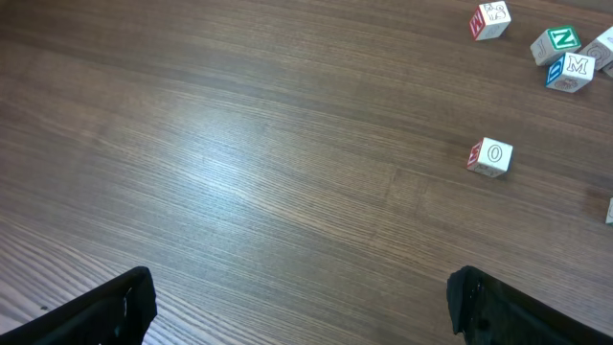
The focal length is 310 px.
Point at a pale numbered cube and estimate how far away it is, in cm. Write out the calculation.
Pixel: (571, 70)
Endpoints: (566, 91), (574, 54)
Span in the image = √((574 - 566)² + (91 - 54)²) = 38 px
Physical span ≈ 4.1 cm
Distance = focal length · physical span / span in the image = 310 · 4.1 / 38 = 33.4 cm
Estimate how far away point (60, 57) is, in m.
0.447
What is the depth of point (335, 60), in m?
0.406
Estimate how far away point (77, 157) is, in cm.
39.9
